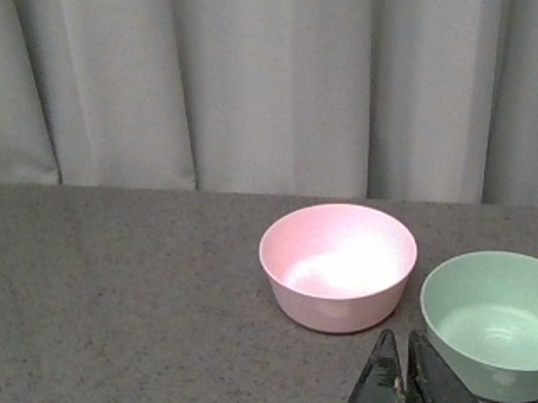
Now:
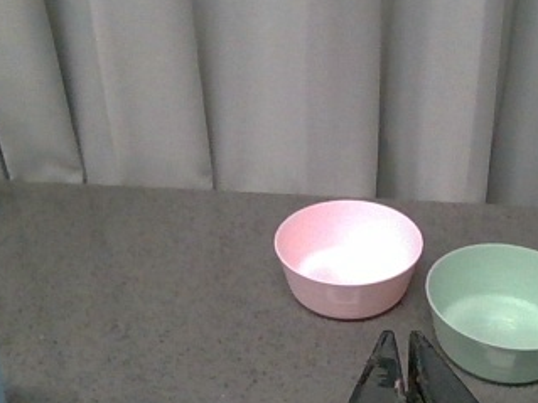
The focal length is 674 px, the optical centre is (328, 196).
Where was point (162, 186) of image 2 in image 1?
[142, 187]
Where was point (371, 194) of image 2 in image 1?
[362, 195]
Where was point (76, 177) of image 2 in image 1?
[51, 178]
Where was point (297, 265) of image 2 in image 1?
[283, 276]
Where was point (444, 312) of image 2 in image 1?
[439, 325]
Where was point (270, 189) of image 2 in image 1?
[256, 190]
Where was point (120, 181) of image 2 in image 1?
[97, 182]
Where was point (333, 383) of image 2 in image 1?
out of view
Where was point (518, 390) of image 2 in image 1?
out of view
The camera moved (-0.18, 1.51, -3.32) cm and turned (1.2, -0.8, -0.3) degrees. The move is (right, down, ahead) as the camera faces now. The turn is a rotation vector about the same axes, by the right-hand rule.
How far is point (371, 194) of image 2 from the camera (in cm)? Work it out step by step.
Match in image 1: (362, 195)
Lens distortion: small
Corrected for the turn = (362, 195) rotated by (-1.2, 0.8, 0.3) degrees = (371, 209)
Shift in y = 209 − 194 = 15 px
Pixels from centre = 209 − 196 = 13 px
Depth = (focal length × move down − pixels from centre × move ahead) ÷ shift = (674 × 1.51 − 13 × (-3.32)) ÷ 15 = (1017.74 − (-43.16)) ÷ 15 = 1060.9 ÷ 15 = 70.7 cm
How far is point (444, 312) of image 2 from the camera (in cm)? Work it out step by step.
Match in image 1: (439, 325)
Lens distortion: small
Corrected for the turn = (439, 325) rotated by (-1.2, 0.8, 0.3) degrees = (448, 341)
Shift in y = 341 − 312 = 29 px
Pixels from centre = 341 − 196 = 145 px
Depth = (focal length × move down − pixels from centre × move ahead) ÷ shift = (674 × 1.51 − 145 × (-3.32)) ÷ 29 = (1017.74 − (-481.4)) ÷ 29 = 1499.14 ÷ 29 = 51.7 cm
